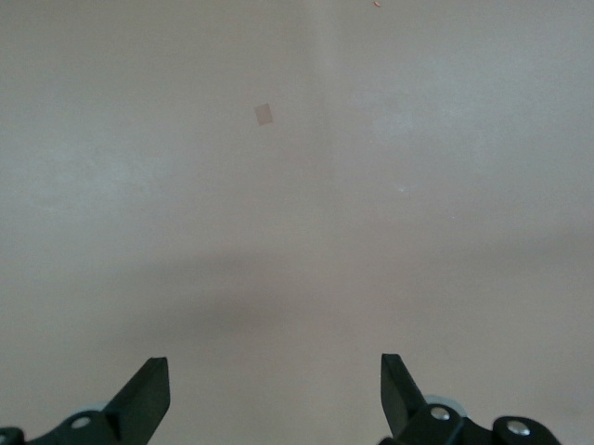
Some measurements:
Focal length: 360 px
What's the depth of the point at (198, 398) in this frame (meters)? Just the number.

0.638

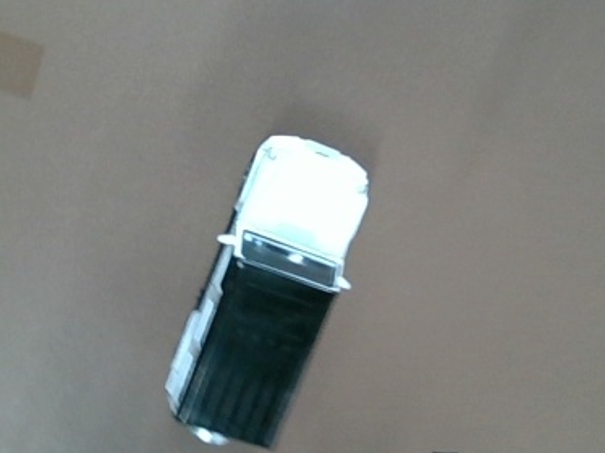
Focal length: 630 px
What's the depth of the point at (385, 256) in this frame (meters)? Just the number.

0.295

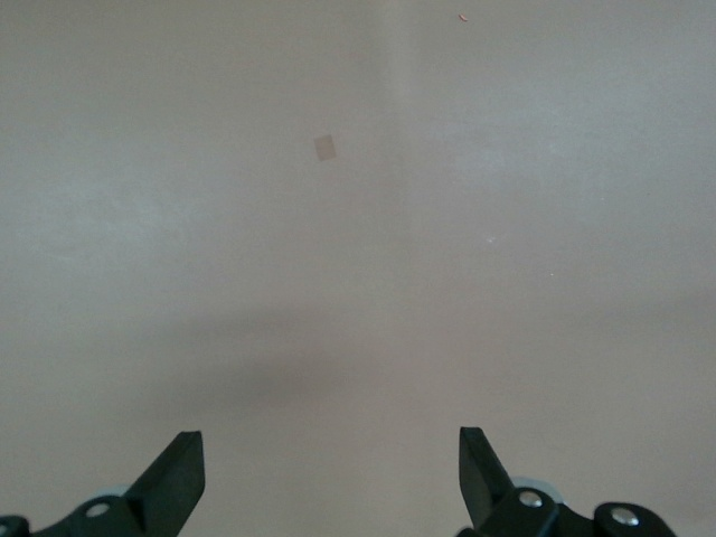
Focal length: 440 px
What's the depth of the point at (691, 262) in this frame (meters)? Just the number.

0.552

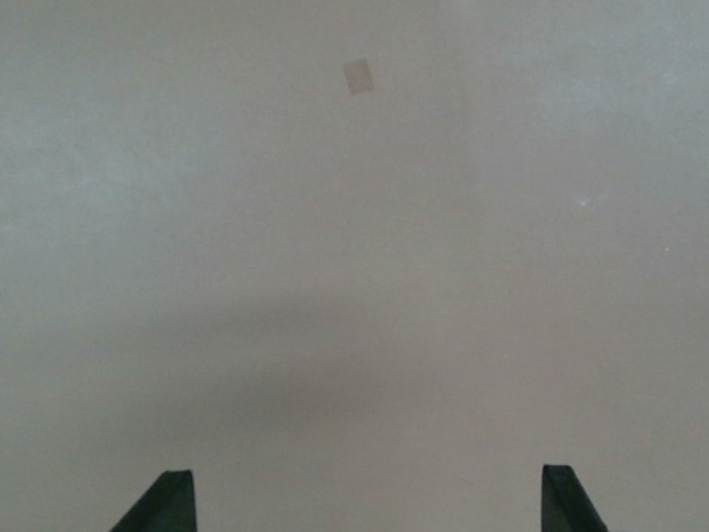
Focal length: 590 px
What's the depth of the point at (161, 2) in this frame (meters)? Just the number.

0.574

